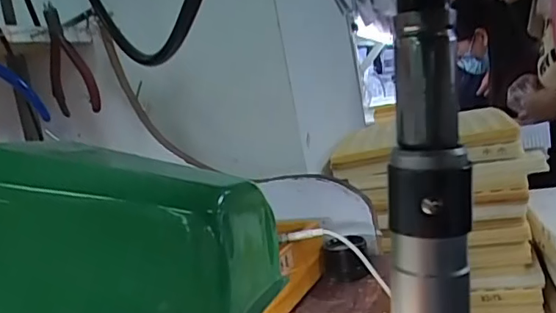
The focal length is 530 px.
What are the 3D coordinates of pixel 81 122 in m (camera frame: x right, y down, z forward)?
(-0.226, -0.039, 0.609)

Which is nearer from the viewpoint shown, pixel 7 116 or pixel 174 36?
pixel 174 36

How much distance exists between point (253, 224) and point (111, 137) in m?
0.46

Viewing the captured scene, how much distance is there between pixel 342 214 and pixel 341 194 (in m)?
0.02

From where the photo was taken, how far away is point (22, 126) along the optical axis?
581 mm

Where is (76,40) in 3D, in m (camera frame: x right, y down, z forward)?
(-0.210, -0.121, 0.550)

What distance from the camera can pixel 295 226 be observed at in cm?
49.7

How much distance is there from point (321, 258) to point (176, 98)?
0.29 meters

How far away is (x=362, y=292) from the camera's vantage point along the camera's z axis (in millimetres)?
444

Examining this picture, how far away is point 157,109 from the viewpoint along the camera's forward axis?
0.70m

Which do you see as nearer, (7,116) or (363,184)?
(7,116)

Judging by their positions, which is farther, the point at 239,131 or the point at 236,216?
the point at 239,131

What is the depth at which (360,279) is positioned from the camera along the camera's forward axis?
0.46 m

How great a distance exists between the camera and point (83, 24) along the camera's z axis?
0.59 meters

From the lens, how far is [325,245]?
48.0cm

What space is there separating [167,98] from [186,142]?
0.374 feet

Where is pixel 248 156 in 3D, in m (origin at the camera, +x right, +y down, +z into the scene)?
(-0.044, -0.001, 0.791)

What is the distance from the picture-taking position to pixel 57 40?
514 mm

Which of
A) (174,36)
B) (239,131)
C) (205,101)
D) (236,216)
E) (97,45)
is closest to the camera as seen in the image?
(236,216)

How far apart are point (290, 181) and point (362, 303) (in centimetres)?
15.5

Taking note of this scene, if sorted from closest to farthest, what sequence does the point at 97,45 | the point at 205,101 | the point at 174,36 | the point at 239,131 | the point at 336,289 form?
the point at 174,36
the point at 336,289
the point at 97,45
the point at 205,101
the point at 239,131

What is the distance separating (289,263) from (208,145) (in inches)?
14.63

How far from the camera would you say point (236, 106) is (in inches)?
25.80
